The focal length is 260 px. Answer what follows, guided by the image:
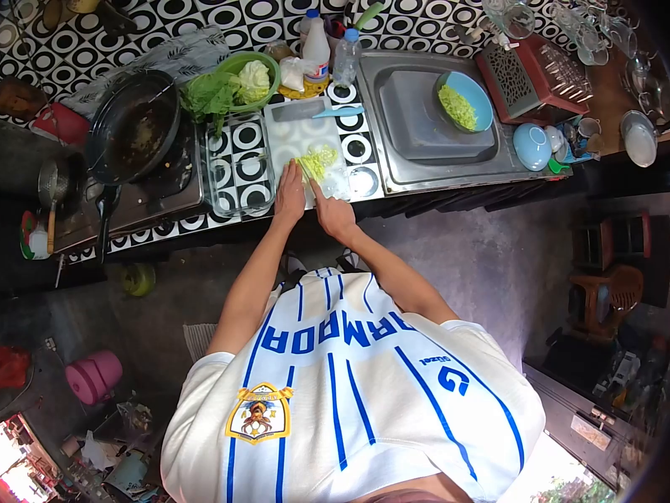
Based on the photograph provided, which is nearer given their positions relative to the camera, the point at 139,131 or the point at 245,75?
the point at 139,131

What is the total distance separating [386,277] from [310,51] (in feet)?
1.894

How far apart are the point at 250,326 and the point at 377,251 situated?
0.285m

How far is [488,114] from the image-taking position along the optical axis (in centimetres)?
60.9

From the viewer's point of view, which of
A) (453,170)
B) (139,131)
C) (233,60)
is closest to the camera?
(139,131)

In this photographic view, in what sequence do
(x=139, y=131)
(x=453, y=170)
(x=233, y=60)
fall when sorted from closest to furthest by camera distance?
(x=139, y=131) < (x=233, y=60) < (x=453, y=170)

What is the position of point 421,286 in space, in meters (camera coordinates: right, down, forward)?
(0.159, 0.064, 0.451)

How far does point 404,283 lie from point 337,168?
1.258 ft

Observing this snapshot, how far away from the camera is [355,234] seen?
1.836 ft

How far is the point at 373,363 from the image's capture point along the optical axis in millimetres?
279

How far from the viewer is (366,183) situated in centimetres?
70.7

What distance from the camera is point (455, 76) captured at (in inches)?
27.06

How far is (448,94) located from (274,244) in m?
0.681

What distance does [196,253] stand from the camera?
137.7 centimetres

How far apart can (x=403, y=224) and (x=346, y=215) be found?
104.9 cm

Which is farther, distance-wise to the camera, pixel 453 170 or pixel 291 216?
pixel 453 170

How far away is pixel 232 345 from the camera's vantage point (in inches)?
12.72

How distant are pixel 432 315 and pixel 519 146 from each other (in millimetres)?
800

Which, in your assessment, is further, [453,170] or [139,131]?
[453,170]

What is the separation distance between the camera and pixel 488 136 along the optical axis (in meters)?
0.691

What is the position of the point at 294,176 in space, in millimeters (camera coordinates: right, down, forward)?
(-103, -192, 634)

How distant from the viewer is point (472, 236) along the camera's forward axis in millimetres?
1640

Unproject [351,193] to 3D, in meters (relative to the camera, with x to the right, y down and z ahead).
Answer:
(0.047, -0.162, 0.706)
